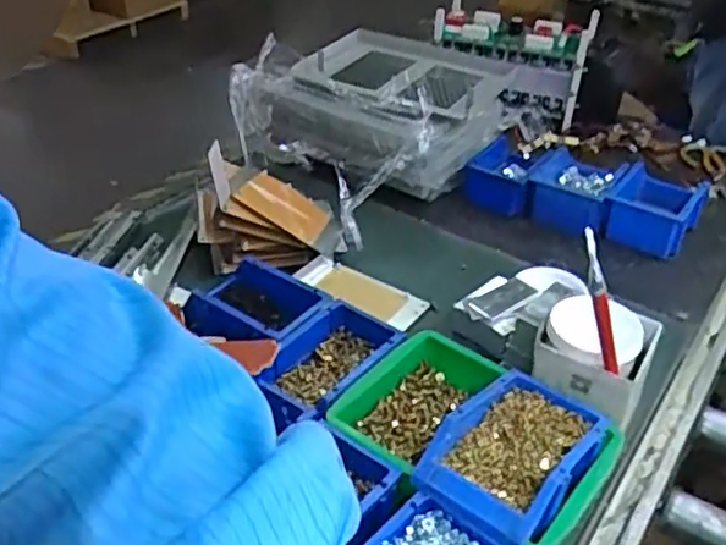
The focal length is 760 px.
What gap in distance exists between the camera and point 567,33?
129.3 centimetres

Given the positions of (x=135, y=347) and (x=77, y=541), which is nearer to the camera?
(x=77, y=541)

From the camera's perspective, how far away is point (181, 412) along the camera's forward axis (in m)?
0.233

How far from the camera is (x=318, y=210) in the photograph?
3.548 feet

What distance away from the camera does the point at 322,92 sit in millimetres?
1112

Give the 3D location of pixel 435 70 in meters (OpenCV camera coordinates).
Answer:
(0.124, -0.345, 1.294)

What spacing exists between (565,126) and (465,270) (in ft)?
1.443

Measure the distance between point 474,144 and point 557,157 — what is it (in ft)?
0.434

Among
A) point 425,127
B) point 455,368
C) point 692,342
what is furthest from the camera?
point 425,127

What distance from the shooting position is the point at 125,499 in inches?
8.26

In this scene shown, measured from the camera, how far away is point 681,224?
1.050 meters

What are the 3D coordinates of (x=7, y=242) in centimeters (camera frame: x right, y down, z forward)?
(-10.3, -0.9, 22.0)

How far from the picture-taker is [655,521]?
783 mm

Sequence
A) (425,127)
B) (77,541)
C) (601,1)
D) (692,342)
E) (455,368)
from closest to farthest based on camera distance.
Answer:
1. (77,541)
2. (455,368)
3. (692,342)
4. (425,127)
5. (601,1)

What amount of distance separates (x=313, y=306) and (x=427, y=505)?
27.0cm

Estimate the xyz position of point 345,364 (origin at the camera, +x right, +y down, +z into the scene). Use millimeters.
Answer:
(-19, 101, 835)

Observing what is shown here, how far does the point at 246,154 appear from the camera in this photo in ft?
3.794

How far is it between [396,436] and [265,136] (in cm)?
55.6

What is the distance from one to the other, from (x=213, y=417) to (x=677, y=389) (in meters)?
0.757

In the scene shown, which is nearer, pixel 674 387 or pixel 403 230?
pixel 674 387

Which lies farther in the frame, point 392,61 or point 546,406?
point 392,61

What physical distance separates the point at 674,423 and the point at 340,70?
764mm

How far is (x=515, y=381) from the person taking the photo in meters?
0.755
